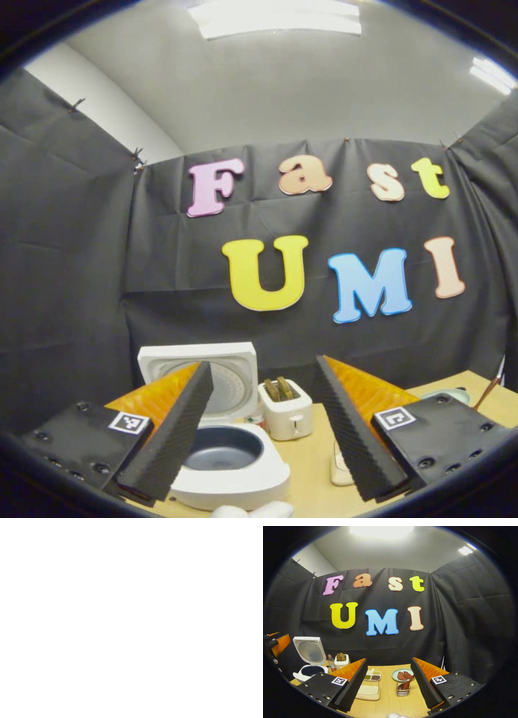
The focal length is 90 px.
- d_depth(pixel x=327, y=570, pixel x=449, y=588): 806 millimetres
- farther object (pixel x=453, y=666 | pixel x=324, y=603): Pixel x=324, y=603
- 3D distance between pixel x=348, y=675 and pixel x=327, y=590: 1118 millimetres
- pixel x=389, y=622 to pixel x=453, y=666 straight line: 897 millimetres
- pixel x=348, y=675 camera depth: 78 millimetres
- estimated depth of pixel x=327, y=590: 776 millimetres
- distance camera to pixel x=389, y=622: 897 millimetres
